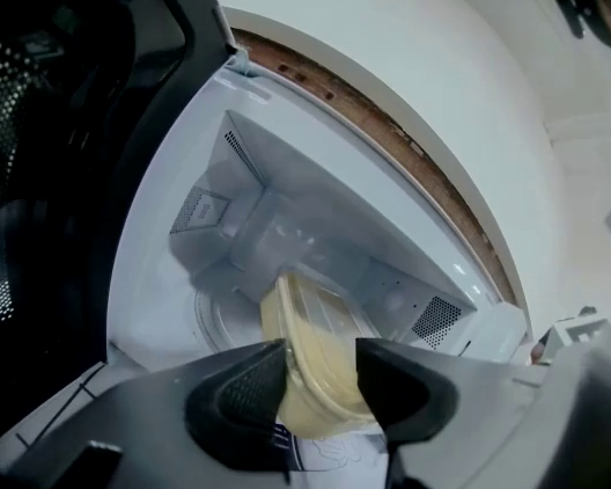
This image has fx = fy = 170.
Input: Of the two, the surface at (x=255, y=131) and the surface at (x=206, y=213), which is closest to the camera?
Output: The surface at (x=255, y=131)
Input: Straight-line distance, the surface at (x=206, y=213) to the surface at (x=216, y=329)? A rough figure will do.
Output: 15cm
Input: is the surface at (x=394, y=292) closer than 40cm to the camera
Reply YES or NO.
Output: YES
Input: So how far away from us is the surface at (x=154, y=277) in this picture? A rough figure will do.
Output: 13cm
